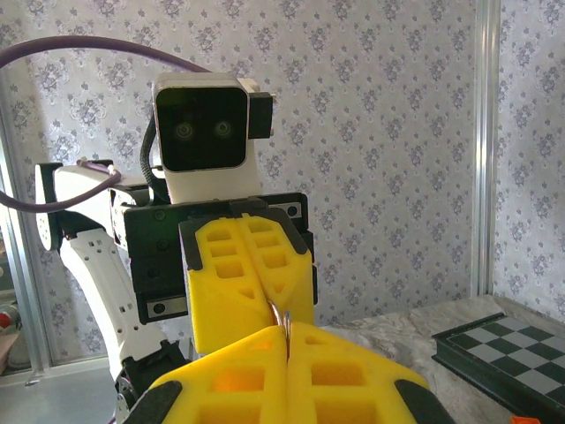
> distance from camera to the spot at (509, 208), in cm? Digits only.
81.2
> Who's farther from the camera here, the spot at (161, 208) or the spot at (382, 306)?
spot at (382, 306)
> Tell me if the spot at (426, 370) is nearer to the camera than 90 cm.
yes
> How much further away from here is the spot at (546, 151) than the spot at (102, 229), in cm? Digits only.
24.2
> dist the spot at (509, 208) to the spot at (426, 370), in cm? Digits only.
46.6
